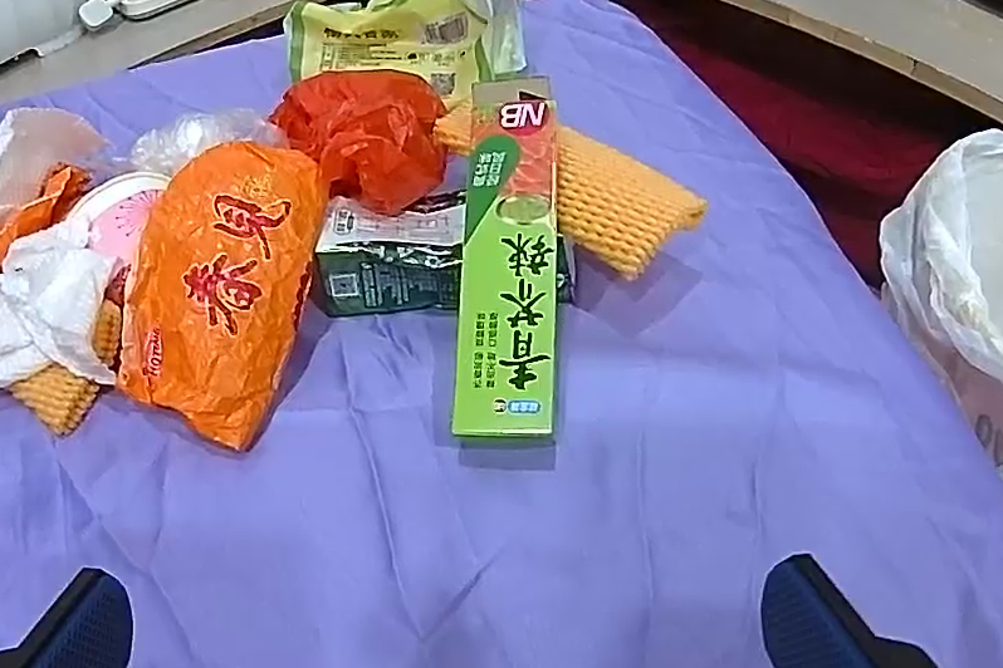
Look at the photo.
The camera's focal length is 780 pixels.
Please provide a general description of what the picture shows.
The picture shows a purple cloth-covered surface holding a bright green box, a darker box, red and orange plastic bags, yellow foam netting and other packaging, with the tips of a gripper visible at the bottom.
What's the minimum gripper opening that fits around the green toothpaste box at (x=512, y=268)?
0.042 meters.
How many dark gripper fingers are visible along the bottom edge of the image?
Two fingers
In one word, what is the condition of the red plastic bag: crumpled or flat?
Crumpled
